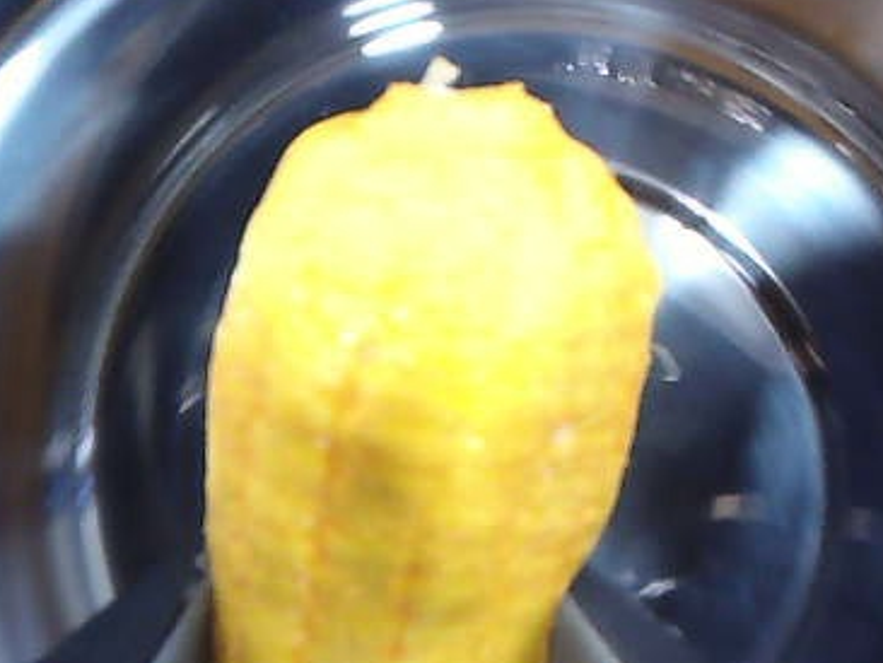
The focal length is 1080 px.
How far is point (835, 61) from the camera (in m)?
0.187
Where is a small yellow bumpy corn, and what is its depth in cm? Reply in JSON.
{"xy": [418, 473], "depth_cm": 9.1}
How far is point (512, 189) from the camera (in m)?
0.094
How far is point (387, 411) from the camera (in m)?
0.090
